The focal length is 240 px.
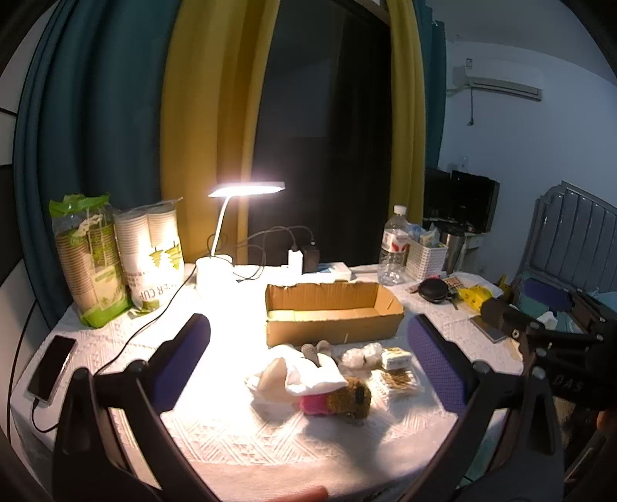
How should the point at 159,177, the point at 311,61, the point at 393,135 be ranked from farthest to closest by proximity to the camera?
the point at 393,135
the point at 311,61
the point at 159,177

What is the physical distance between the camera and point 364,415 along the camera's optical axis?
10.18 inches

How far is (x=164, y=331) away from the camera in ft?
1.24

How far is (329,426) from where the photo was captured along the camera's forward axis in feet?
0.84

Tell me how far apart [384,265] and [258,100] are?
59.8 centimetres

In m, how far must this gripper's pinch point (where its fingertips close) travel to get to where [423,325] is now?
0.07

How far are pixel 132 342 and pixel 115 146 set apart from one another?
1.688 feet

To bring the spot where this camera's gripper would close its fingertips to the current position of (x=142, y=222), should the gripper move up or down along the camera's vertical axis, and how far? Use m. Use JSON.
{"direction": "up", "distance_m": 0.087}

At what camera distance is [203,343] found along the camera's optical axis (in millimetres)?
102

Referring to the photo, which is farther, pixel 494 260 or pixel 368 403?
pixel 494 260

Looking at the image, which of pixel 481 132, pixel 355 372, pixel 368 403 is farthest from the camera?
pixel 481 132

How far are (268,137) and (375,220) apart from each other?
0.71m

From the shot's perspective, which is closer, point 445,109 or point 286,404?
point 286,404

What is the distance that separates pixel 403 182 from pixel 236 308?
1.01 meters

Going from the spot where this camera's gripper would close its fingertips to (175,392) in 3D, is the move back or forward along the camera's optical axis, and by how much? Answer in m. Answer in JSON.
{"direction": "back", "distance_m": 0.059}

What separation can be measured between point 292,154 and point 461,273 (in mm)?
785

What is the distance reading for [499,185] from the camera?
1430mm

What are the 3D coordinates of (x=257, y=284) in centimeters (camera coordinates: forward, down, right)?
(59.8, 8.9, -12.7)

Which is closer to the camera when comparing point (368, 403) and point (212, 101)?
point (368, 403)

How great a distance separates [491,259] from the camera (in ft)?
5.70

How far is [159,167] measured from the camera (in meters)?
0.55

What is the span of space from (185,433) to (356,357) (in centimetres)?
28.1

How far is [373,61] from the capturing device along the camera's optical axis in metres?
0.94

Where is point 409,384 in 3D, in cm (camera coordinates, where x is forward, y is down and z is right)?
(29.1, 20.4, 15.6)

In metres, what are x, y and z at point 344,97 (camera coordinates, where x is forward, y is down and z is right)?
(0.949, -0.723, 0.182)

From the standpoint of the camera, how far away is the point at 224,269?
53.9cm

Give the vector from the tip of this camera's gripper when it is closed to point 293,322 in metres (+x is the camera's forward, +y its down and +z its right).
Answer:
(0.242, 0.085, -0.021)
